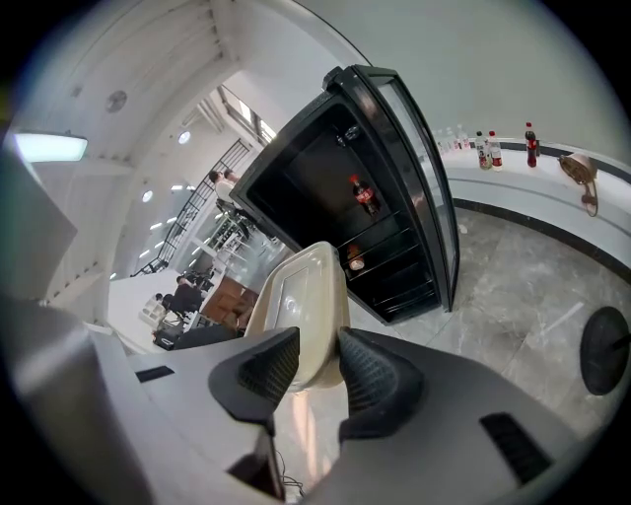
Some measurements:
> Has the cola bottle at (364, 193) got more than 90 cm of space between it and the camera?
no
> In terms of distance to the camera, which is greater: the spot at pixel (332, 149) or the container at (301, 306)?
the spot at pixel (332, 149)
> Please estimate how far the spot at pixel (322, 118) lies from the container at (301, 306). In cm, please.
about 36.8 cm
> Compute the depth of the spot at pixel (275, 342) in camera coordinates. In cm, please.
about 8.0 cm
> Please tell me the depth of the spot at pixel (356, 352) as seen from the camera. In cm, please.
about 8.6 cm
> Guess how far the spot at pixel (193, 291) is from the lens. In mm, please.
about 2711 mm
